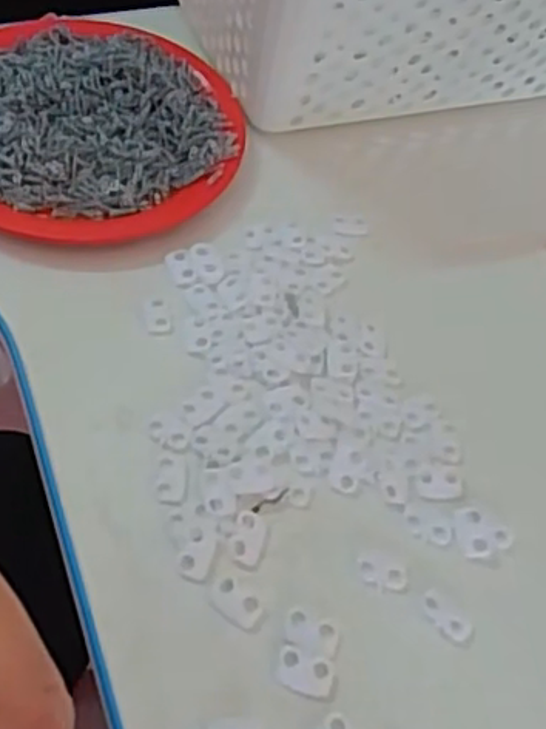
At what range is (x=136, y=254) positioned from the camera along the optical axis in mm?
389

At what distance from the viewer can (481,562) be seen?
34.0cm

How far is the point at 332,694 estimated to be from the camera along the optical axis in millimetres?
305

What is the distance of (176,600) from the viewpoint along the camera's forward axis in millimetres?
311

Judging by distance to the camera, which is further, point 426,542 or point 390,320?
point 390,320

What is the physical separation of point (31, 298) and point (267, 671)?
175 millimetres

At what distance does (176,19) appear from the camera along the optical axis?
1.657ft

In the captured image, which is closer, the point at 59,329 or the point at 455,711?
the point at 455,711

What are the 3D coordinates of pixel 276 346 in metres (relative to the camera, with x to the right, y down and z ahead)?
(0.001, -0.009, 0.370)

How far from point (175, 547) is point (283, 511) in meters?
0.042

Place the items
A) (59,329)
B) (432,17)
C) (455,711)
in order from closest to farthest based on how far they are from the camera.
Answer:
(455,711) → (59,329) → (432,17)

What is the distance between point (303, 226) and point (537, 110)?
18.7cm

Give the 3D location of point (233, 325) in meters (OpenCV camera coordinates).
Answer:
(-0.018, -0.018, 0.377)

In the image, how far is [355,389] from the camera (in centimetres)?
36.9

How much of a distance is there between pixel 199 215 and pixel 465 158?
0.515 feet

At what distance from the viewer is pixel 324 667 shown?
1.012 ft

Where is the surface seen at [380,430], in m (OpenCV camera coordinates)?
(0.042, 0.024, 0.363)

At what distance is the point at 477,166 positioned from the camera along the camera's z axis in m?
0.463

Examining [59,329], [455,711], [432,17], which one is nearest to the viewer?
[455,711]

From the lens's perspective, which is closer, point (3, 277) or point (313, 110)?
point (3, 277)

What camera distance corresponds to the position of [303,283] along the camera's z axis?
399 mm

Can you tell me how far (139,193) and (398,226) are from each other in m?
0.130

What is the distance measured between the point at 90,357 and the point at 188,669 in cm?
12.5
